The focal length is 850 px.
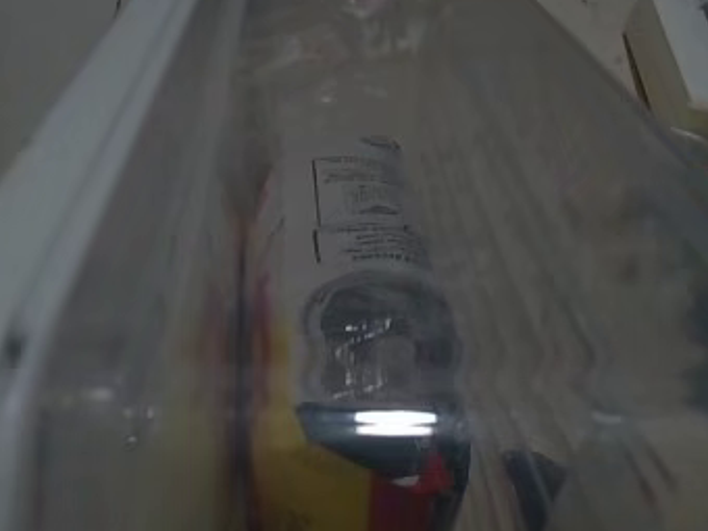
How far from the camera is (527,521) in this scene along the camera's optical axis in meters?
0.096

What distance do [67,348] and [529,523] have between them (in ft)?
0.184

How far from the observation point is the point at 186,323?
10.4cm

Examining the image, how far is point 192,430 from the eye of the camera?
97 mm

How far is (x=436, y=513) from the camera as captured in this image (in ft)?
0.312

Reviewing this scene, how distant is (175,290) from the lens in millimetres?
103

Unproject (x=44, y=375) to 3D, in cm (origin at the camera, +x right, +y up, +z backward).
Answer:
(-2.6, -0.9, -6.8)

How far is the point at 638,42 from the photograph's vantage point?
118.4 cm

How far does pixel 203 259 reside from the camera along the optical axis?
4.54 inches

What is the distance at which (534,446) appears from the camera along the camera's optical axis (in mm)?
95

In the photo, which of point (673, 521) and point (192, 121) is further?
point (192, 121)

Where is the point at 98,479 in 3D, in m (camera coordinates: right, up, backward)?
(-0.024, -0.020, -0.075)

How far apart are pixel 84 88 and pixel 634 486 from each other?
0.082m

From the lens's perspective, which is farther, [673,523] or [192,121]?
[192,121]

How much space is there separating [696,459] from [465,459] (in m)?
0.026

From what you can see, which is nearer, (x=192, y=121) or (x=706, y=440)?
(x=706, y=440)

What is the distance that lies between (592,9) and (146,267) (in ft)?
4.170

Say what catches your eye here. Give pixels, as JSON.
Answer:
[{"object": "bottle", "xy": [355, 442]}]
